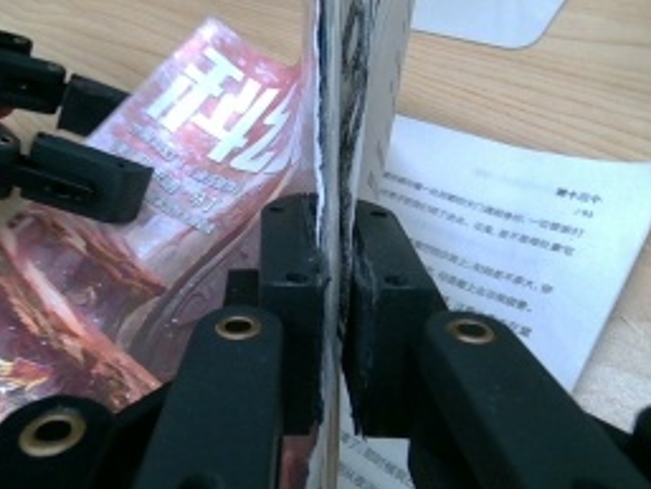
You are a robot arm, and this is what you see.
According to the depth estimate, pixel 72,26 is 31.1 centimeters from the camera.
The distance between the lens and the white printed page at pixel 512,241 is 17.5 centimeters.
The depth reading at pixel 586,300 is 16.0 centimeters.
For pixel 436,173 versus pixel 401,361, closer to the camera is pixel 401,361.
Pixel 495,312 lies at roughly 16.3 centimeters from the camera.
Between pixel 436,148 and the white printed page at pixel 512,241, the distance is 4.6 centimeters.
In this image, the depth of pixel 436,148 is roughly 20.1 centimeters.
